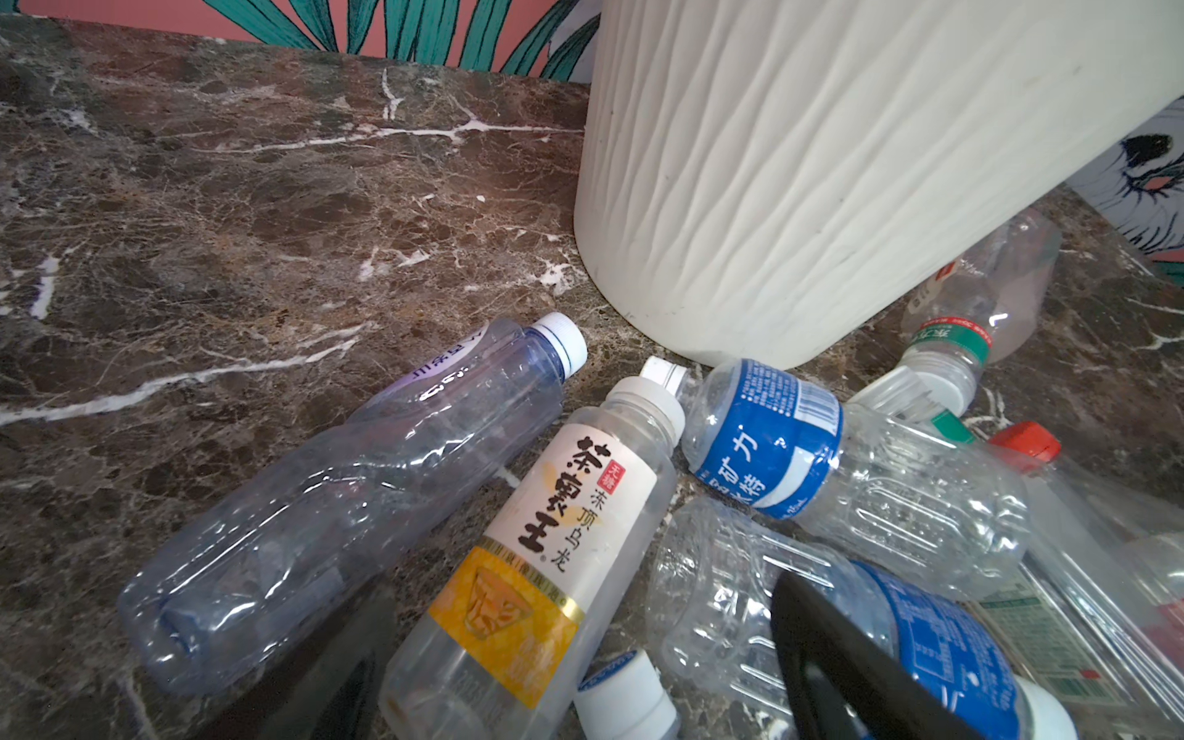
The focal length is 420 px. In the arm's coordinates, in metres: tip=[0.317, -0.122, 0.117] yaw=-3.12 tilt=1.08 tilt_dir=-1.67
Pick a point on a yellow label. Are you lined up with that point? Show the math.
Yellow label: at (509, 623)
Where the gripper would land if lowered vertically: (546, 616)
Error right in the image ≈ -0.012 m
Error up in the image ≈ -0.001 m
Image right, in the arm's axes = (cos(yaw), sin(yaw)) = (cos(-3.12), sin(-3.12)) = (-1.000, -0.022)
Image up, in the arm's axes = (-sin(yaw), cos(yaw)) = (0.022, -1.000)
Move = error right × image right + error up × image up = -0.012 × (-1.000, -0.022) + (-0.001) × (0.022, -1.000) = (0.012, 0.001) m
New position = tip + move = (0.317, -0.122) + (0.012, 0.001) = (0.329, -0.121) m
Distance to move = √(0.012² + 0.001²) = 0.012 m
Lined up (within 0.02 m)? 0.012 < 0.02, so yes
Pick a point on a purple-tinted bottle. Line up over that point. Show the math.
Purple-tinted bottle: at (359, 486)
Where the gripper would land if lowered vertically: (546, 616)
Error right in the image ≈ -0.068 m
Error up in the image ≈ 0.039 m
Image right, in the arm's axes = (cos(yaw), sin(yaw)) = (cos(-3.12), sin(-3.12)) = (-1.000, -0.022)
Image up, in the arm's axes = (-sin(yaw), cos(yaw)) = (0.022, -1.000)
Move = error right × image right + error up × image up = -0.068 × (-1.000, -0.022) + 0.039 × (0.022, -1.000) = (0.069, -0.038) m
New position = tip + move = (0.317, -0.122) + (0.069, -0.038) = (0.386, -0.160) m
Distance to move = √(0.069² + (-0.038)²) = 0.079 m
Already lined up (within 0.02 m)? 0.079 ≥ 0.02, so no
